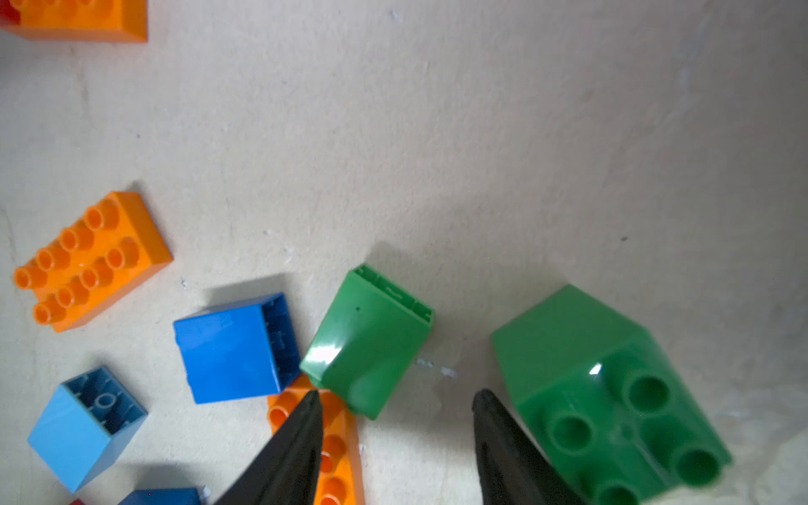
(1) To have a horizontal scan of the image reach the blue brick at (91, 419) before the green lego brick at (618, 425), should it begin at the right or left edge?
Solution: left
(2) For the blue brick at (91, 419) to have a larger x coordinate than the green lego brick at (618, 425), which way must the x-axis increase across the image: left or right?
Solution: left
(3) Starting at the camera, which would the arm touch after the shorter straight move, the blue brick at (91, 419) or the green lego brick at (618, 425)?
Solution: the green lego brick
